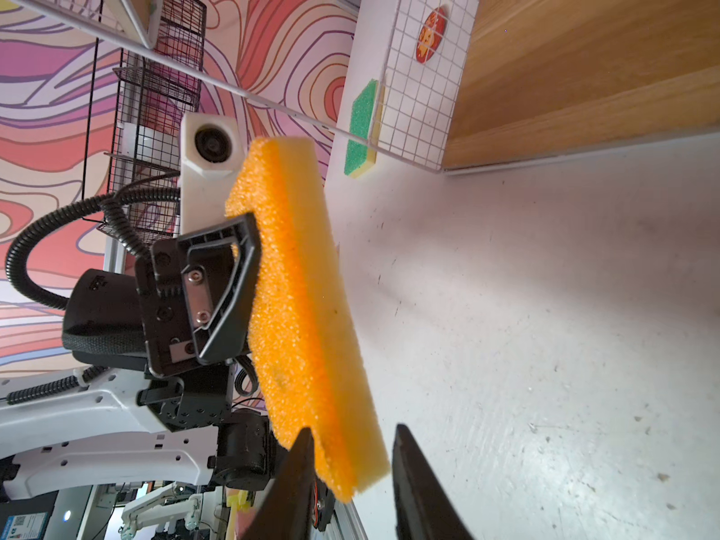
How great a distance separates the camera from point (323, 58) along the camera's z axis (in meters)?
0.657

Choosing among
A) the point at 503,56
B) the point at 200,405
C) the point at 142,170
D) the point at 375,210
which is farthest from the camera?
the point at 142,170

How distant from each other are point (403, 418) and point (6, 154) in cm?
74.8

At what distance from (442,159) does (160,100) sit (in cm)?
55.6

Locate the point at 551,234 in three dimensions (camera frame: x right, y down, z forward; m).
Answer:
(0.114, -0.020, 0.187)

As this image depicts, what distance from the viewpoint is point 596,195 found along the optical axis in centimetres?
16.8

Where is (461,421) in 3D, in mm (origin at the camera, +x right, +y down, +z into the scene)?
(74, 104, 225)

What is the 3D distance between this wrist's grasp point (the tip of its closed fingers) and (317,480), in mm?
394

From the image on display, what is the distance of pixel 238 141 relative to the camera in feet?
0.644

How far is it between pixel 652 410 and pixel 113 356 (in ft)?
1.031

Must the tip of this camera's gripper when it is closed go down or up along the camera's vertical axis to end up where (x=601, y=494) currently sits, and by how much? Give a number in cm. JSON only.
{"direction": "down", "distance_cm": 4.8}

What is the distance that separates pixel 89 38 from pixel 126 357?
0.602 meters

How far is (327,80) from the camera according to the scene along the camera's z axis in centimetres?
66.9

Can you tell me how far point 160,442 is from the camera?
359 mm

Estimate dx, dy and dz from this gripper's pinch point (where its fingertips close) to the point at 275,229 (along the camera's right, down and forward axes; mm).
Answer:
(-22, -63, 2)

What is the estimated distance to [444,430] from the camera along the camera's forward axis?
239mm

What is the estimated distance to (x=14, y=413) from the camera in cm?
24.9

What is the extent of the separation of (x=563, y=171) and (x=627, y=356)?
0.330 feet

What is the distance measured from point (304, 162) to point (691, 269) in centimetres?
16.2

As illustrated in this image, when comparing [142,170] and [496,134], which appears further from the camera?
[142,170]

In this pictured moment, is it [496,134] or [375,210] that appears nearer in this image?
[496,134]

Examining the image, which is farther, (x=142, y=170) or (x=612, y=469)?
(x=142, y=170)

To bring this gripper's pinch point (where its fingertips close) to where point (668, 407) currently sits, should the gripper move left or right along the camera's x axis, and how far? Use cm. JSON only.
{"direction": "right", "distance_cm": 13.3}

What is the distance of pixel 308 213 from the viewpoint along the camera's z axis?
0.313 feet

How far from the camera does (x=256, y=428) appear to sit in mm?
415

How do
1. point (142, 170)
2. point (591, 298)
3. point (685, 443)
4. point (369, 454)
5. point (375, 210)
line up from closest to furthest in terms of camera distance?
1. point (369, 454)
2. point (685, 443)
3. point (591, 298)
4. point (375, 210)
5. point (142, 170)

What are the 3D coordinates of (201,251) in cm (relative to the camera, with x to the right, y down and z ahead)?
(-8.4, -0.9, 15.5)
